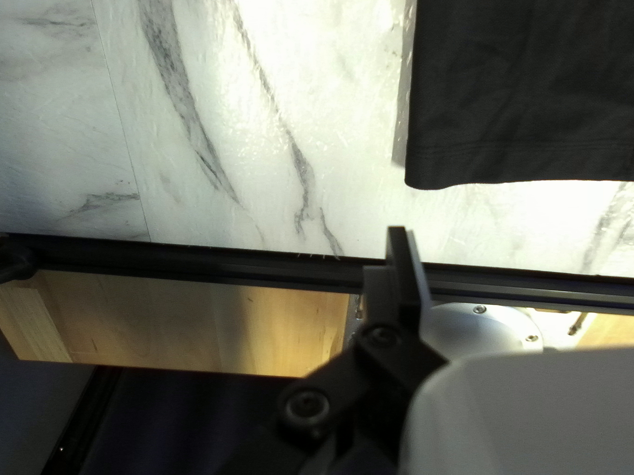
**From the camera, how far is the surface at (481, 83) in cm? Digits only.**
23.6

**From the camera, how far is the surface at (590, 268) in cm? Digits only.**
31.9

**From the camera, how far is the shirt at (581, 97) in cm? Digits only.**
23.7

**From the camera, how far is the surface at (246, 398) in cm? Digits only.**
66.7

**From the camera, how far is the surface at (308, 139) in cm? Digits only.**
27.1

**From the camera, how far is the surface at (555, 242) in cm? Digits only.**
30.7

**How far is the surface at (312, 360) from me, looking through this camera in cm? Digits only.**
42.0

